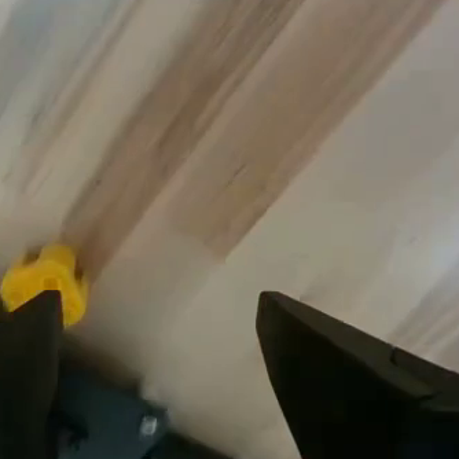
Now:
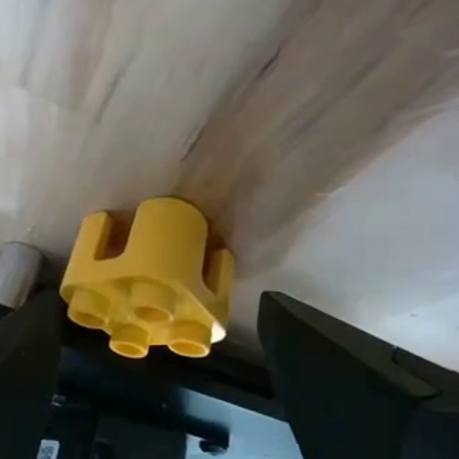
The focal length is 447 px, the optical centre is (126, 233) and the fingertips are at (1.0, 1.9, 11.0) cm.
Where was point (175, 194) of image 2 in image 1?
[60, 242]
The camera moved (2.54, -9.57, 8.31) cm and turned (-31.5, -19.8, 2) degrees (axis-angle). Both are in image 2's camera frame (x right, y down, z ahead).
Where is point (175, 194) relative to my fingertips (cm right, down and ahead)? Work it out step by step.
Match in image 1: (60, 242)
Lens distortion: small
With the camera's turn undone = (60, 242) rotated by (31.5, 19.8, -2) degrees = (218, -33)
Parallax in y = -33 - 194 = -227 px
Pixels from centre = -33 - 233 = -266 px
Depth = (focal length · move down - pixels from centre · move ahead) / parallax = (447 · (-9.57) - (-266) · 8.31) / (-227) = (-4277.79 - (-2210.46)) / (-227) = -2067.33 / (-227) = 9.1 cm
Right of the camera = (x - centre x) · depth / focal length = (175 - 126) · 9.1 / 447 = 1.0 cm
Down from the camera = (y - centre y) · depth / focal length = (194 - 233) · 9.1 / 447 = -0.8 cm
From the fingertips = (right, down, depth) - fingertips = (1.0, -0.8, 9.1) - (1.0, 1.9, 11.0) = (0.0, -2.7, -1.9) cm
Between the fingers? no
